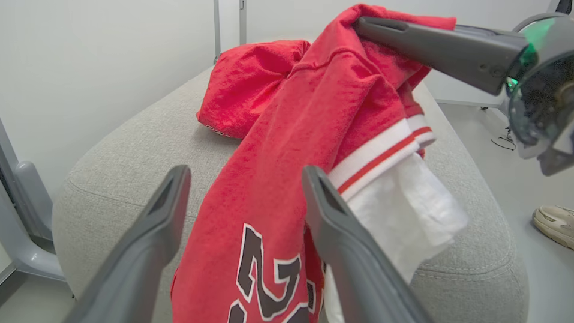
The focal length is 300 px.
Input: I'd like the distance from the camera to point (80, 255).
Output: 330 mm
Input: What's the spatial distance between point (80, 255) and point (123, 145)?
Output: 145 mm
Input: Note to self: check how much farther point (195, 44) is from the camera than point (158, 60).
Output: 246 mm
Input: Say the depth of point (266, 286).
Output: 162 mm
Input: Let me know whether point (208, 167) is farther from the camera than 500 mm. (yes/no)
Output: no
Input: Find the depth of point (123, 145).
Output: 372 mm
